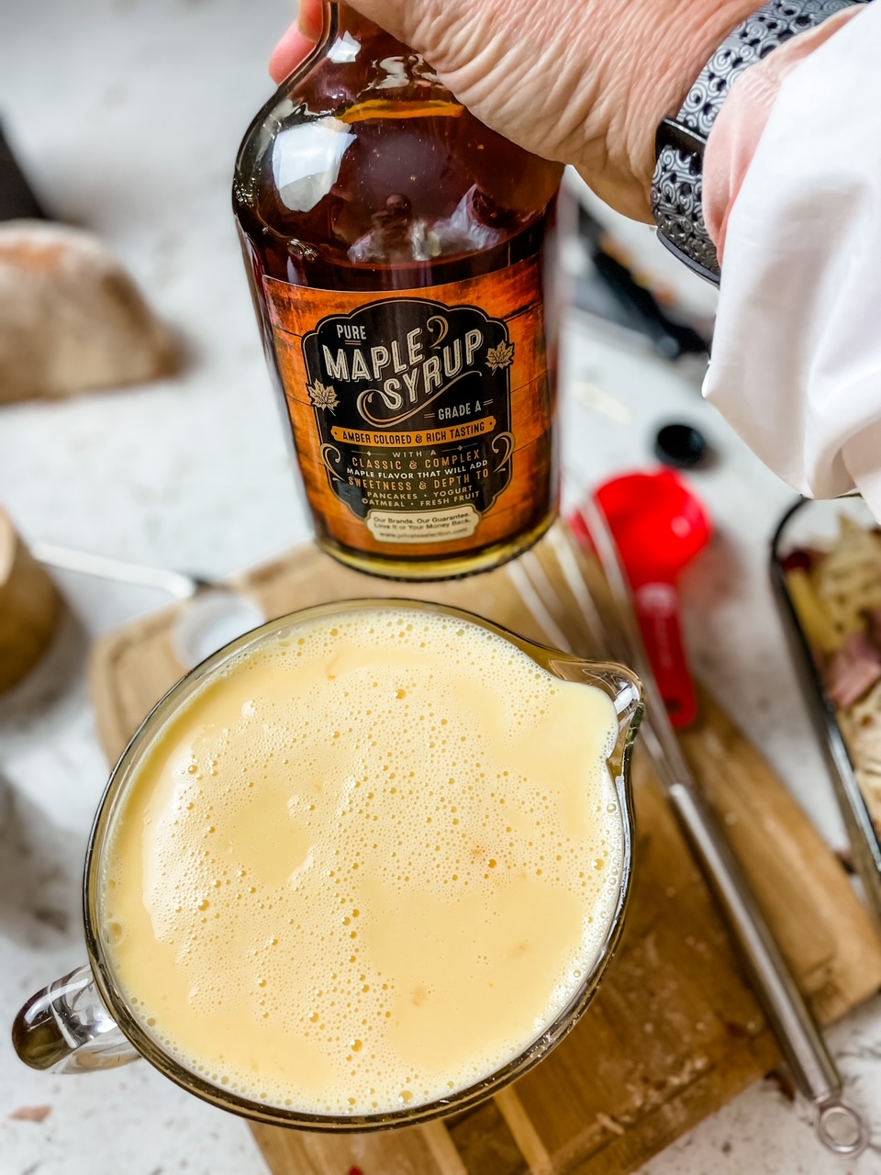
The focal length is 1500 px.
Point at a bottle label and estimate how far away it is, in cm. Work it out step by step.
Location: (418, 409)
Endpoints: (271, 277), (515, 536)
Size in pixels = √((515 - 271)² + (536 - 277)²) = 356 px
Physical size ≈ 10.1 cm
Depth = focal length × physical size / size in pixels = 1500 × 10.1 / 356 = 42.6 cm
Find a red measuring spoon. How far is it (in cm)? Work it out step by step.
Location: (655, 567)
Endpoints: (644, 474), (679, 725)
Size in pixels = √((679 - 644)² + (725 - 474)²) = 253 px
Physical size ≈ 9.9 cm
Depth = focal length × physical size / size in pixels = 1500 × 9.9 / 253 = 58.7 cm
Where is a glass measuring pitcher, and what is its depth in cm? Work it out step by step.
Location: (97, 986)
Endpoints: (27, 1061), (629, 671)
Size in pixels = √((629 - 27)² + (1061 - 671)²) = 717 px
Physical size ≈ 19.5 cm
Depth = focal length × physical size / size in pixels = 1500 × 19.5 / 717 = 40.8 cm
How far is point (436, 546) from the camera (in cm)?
45.8
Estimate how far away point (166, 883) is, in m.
0.415
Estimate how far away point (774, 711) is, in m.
0.550
